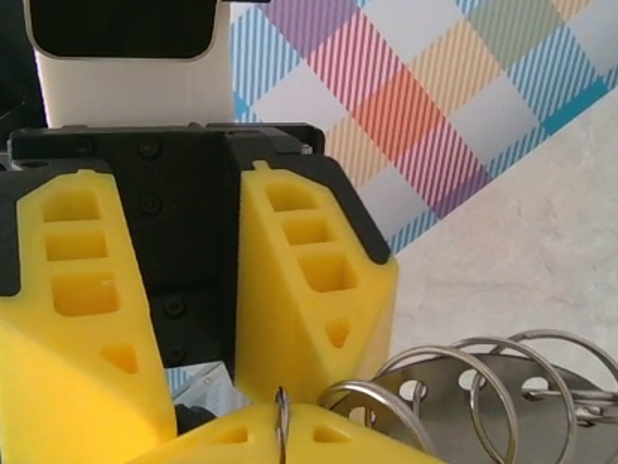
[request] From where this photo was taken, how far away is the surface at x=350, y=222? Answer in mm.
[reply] 130
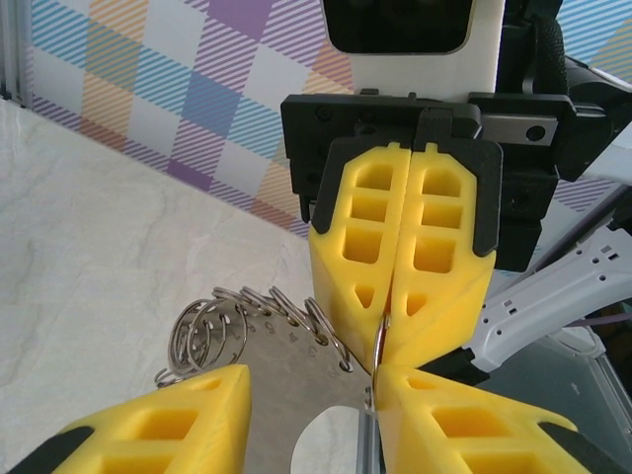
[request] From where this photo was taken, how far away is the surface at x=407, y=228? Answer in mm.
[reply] 106
